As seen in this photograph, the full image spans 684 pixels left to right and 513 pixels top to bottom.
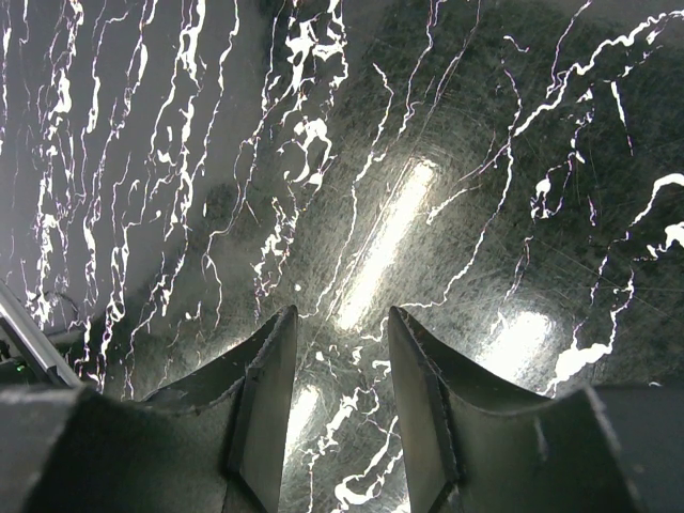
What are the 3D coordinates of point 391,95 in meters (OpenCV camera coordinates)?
(0.025, -0.091, 0.229)

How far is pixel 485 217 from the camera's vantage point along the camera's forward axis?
0.699 ft

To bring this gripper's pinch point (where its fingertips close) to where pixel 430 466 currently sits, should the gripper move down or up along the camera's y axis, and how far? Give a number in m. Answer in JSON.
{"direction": "down", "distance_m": 0.020}

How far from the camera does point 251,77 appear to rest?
27.9cm

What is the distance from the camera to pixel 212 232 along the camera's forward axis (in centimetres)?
32.3

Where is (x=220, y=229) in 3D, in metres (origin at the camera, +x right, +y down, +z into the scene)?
(-0.095, -0.024, 0.317)

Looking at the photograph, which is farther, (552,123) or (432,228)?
(432,228)

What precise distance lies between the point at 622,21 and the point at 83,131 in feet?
1.410

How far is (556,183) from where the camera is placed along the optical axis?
7.62 inches

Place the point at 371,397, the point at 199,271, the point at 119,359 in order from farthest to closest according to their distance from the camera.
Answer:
the point at 119,359 → the point at 199,271 → the point at 371,397

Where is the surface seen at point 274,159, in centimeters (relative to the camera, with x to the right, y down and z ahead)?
(-4.8, -6.8, 27.9)

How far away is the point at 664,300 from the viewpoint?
0.586 feet

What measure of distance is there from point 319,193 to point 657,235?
0.580 feet

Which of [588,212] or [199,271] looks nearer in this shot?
[588,212]

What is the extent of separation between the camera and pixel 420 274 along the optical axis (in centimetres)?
23.7

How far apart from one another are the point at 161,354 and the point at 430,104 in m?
0.319

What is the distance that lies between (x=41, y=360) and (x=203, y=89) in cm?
43.3

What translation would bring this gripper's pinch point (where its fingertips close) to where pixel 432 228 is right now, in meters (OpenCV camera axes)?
(0.049, -0.037, 0.080)

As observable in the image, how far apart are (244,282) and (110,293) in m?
0.191

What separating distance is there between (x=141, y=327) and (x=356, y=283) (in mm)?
247

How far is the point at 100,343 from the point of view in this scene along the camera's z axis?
17.45 inches

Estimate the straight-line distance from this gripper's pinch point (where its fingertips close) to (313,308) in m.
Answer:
0.135

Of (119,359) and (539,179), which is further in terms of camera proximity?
(119,359)

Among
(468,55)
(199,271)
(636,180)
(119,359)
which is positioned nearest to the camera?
(636,180)

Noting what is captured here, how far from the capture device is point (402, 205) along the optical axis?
0.236 metres

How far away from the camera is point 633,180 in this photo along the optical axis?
0.178 m

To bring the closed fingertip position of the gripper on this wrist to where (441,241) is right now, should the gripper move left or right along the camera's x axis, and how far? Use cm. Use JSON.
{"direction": "right", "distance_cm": 5.4}
